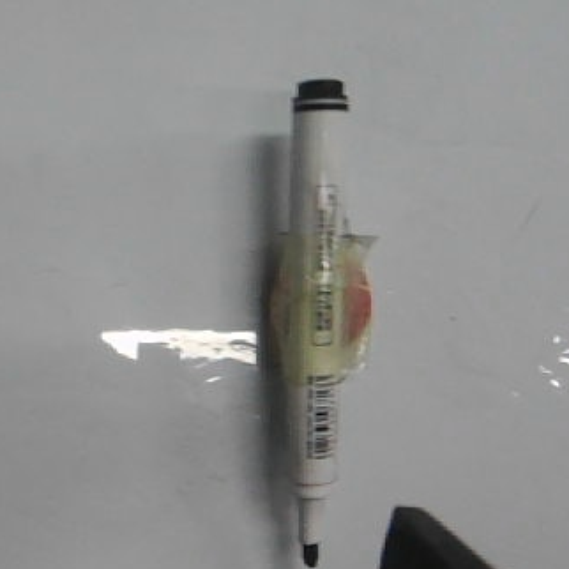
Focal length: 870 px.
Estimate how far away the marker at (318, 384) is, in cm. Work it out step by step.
Real size ≈ 13.6 cm
Endpoints: (314, 564), (325, 80)
Size in the image = √((325 − 314)² + (564 − 80)²) = 484 px
Depth = focal length × real size ÷ size in the image = 870 × 13.6 ÷ 484 = 24.4 cm
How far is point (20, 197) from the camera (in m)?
0.252
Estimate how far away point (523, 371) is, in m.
0.273
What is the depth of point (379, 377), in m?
0.267
